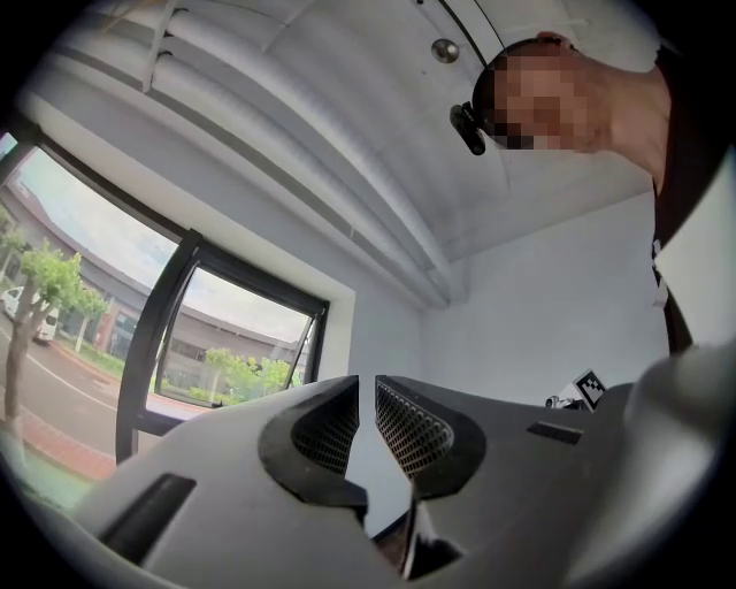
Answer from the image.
[request] Of point [390, 433] and point [370, 261], which sits deeper in the scene?
[reply] point [370, 261]
[request] Compare the depth of point [439, 211] and point [403, 326]. Which is farther?
[reply] point [439, 211]
[request] Distance, point [390, 433] to point [301, 244] (centimeters)? Round it. Number only.
[reply] 92
[request] In this picture, how far from the camera is point [442, 376] (centimeters)? Round it. Number only.
[reply] 145
